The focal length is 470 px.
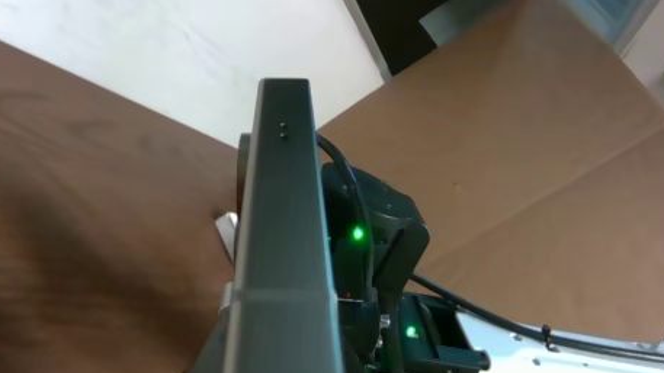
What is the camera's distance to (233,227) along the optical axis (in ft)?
2.40

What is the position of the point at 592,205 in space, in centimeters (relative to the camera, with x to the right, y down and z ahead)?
(48.3, 3.4, 92.5)

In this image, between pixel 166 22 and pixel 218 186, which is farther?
pixel 218 186

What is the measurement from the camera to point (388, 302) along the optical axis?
27.1 cm

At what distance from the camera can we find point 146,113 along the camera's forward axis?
73.9 centimetres

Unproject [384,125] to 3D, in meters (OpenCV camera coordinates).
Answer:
(0.118, -0.143, 1.110)

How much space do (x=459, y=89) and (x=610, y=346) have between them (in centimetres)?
80.5

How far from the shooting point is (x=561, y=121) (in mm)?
976

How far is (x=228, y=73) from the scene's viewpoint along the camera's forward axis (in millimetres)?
795

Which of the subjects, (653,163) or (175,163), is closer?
(175,163)

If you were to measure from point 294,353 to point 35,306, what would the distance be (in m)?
0.39

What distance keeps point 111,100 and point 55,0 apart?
0.18m

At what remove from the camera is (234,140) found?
40.24 inches

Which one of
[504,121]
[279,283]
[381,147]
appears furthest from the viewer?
[381,147]

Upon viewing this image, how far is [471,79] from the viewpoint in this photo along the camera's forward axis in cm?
106.3

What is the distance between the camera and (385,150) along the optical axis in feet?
3.58

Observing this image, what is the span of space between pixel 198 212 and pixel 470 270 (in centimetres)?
54.9

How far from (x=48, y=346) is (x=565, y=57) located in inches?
40.72

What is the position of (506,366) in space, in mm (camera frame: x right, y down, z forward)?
(103, 107, 296)

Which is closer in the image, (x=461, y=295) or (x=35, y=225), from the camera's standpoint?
(x=35, y=225)

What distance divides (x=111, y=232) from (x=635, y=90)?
96.4 cm

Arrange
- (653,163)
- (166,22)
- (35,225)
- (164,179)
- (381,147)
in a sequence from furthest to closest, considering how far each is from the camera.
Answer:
1. (381,147)
2. (653,163)
3. (164,179)
4. (166,22)
5. (35,225)

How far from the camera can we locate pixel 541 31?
3.394 feet
